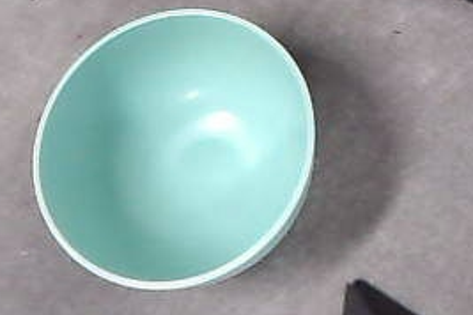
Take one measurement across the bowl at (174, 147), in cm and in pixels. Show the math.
Physical size ≈ 11.8 cm
Edge pixels: (173, 11), (173, 287)
Size in pixels = 287 − 11 = 276 px
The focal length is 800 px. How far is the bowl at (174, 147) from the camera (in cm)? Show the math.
Depth = focal length × physical size / size in pixels = 800 × 11.8 / 276 = 34.2 cm
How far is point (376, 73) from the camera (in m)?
0.356
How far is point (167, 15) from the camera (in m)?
0.345
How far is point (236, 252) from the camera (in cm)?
33.1
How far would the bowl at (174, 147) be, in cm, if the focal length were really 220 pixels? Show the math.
Depth = focal length × physical size / size in pixels = 220 × 11.8 / 276 = 9.4 cm
